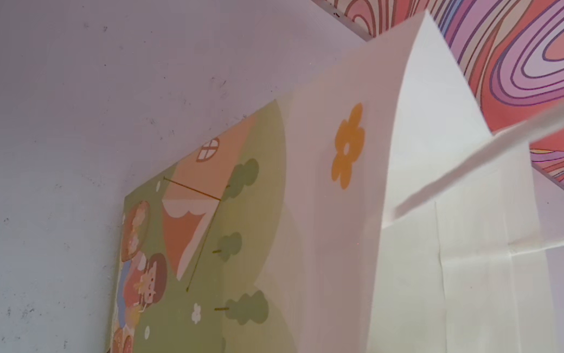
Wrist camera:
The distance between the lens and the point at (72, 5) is 14.7 inches.
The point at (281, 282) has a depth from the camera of 4.8 inches.
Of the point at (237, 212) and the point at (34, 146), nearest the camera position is the point at (237, 212).
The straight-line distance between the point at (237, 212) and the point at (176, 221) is 2.6 inches.
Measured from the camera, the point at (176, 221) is 8.2 inches away.
